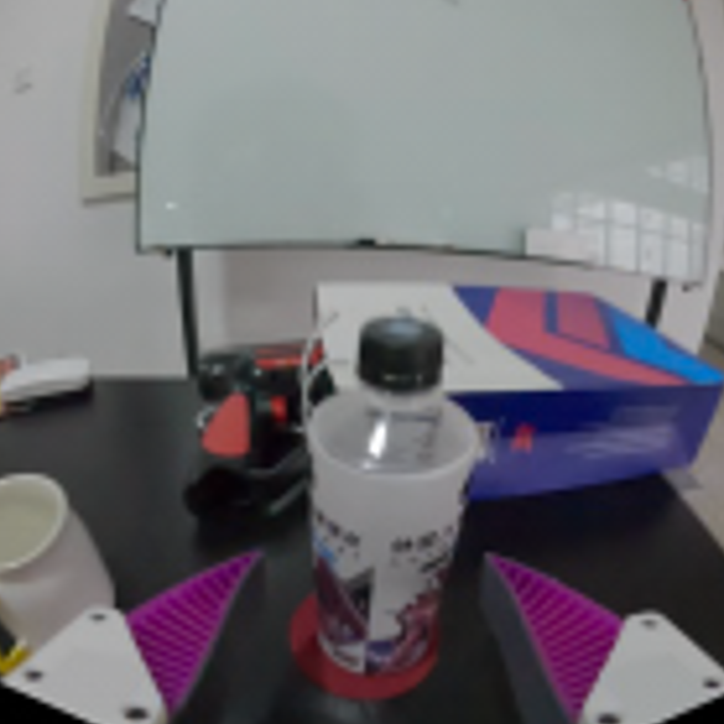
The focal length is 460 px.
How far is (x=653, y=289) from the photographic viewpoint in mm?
1020

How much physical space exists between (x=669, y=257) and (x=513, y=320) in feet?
2.14

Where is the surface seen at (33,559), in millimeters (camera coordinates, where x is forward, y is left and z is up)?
(165, 166, -95)

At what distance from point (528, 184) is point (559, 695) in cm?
85.4

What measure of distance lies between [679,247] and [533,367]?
78.9 centimetres

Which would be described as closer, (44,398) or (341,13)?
(44,398)

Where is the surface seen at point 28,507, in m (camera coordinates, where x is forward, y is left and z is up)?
(0.219, 0.214, -0.088)

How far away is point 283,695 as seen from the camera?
7.82 inches

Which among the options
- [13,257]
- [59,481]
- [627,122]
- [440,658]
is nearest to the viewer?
[440,658]

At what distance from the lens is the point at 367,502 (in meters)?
0.15

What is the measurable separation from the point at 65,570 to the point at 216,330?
3.622 ft

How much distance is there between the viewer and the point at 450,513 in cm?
16.1

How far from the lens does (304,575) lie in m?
0.28

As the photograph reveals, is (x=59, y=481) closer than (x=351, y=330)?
Yes

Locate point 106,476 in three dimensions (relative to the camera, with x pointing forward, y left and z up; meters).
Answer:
(0.354, 0.231, -0.099)

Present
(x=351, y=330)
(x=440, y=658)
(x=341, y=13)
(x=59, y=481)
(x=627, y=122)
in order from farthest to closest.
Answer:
(x=627, y=122) → (x=341, y=13) → (x=351, y=330) → (x=59, y=481) → (x=440, y=658)

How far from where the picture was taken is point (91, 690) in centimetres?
6.0

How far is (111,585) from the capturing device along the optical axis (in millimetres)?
250

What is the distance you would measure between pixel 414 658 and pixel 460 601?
68 mm

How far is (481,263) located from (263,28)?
841 mm

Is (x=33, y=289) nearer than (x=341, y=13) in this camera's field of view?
No

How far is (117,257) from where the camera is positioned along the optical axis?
1.16m

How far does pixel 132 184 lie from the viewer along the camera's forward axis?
3.478ft
